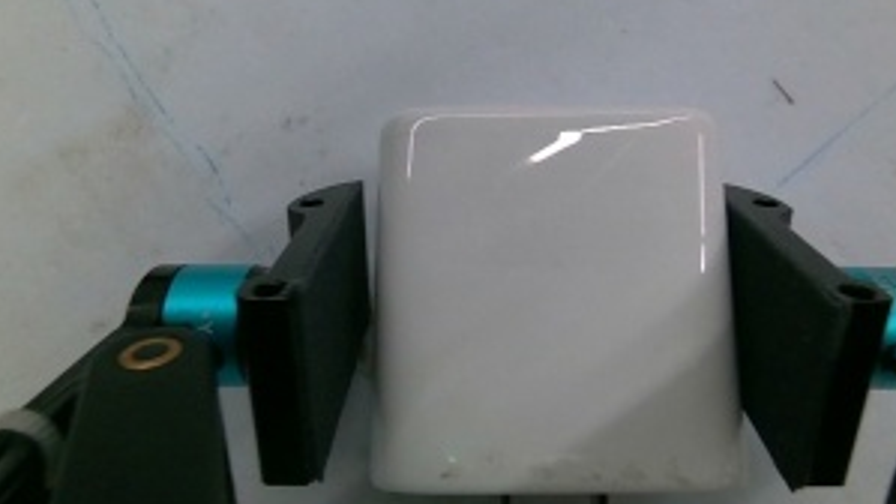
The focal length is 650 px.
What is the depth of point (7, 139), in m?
0.114
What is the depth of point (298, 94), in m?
0.116
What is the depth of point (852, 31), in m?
0.119
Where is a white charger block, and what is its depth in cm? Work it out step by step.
Location: (558, 382)
Edges: (557, 115), (557, 490)
Apparent span = 490 - 115 = 375 px
True span ~ 4.5 cm
Depth = focal length * true span / apparent span = 650 * 4.5 / 375 = 7.8 cm
